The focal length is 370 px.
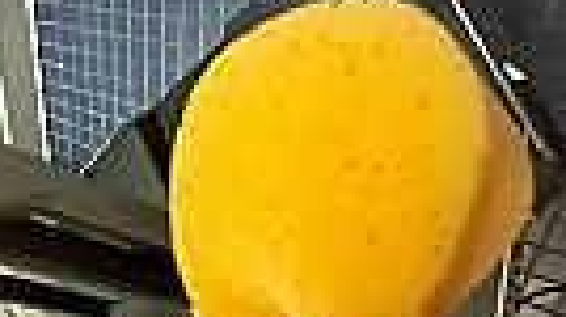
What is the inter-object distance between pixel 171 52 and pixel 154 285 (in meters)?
0.62

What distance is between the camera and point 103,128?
98.6cm

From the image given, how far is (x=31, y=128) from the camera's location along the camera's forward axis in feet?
3.56

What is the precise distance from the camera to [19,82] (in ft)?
3.37

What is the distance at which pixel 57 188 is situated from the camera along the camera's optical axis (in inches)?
10.34

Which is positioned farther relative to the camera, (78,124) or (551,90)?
(78,124)

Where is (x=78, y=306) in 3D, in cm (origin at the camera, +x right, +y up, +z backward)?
(-19.0, -13.7, -32.9)

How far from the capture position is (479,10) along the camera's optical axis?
348 mm

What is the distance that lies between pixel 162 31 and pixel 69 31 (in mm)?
319

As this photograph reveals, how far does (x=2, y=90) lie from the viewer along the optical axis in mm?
995

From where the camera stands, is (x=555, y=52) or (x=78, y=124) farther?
(x=78, y=124)

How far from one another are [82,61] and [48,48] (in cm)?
13.7

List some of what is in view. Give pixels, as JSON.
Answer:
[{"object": "sponge", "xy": [352, 175]}]

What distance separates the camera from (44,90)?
106.0 cm

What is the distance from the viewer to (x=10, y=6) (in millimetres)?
969

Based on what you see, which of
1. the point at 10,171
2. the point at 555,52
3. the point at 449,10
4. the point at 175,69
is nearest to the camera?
the point at 10,171

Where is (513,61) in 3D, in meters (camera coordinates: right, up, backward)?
(0.208, 0.088, -0.342)

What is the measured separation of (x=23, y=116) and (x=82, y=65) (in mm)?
279
